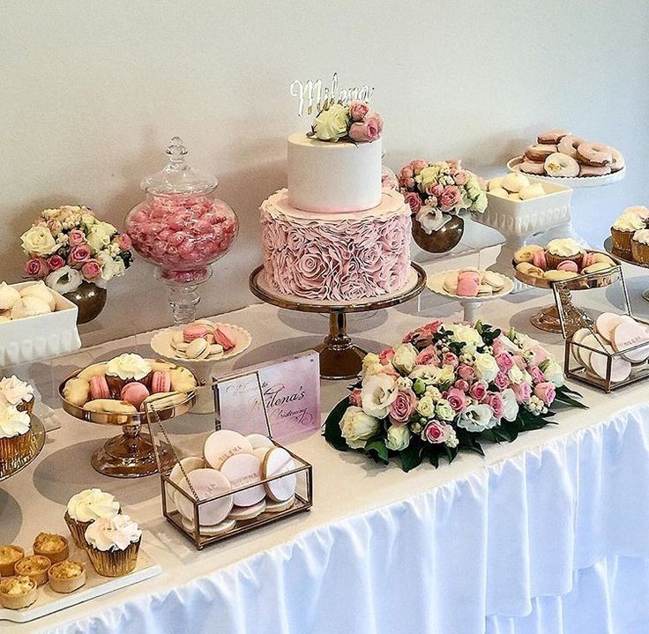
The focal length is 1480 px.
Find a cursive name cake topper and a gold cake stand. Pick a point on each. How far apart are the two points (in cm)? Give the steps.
Cursive name cake topper: at (325, 94), depth ≈ 291.0 cm
Gold cake stand: at (338, 336), depth ≈ 272.9 cm
Difference across the image ≈ 47.2 cm
Depth difference = 291.0 − 272.9 = 18.1 cm
Straight-line distance = √(difference across the image² + depth difference²) = √(47.2² + 18.1²) = 50.6 cm
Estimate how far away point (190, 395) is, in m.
2.290
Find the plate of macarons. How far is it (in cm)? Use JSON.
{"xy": [562, 264], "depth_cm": 283.6}
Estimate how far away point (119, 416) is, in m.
2.255
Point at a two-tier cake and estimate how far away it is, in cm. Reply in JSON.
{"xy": [337, 214], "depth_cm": 255.5}
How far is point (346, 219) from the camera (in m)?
2.522
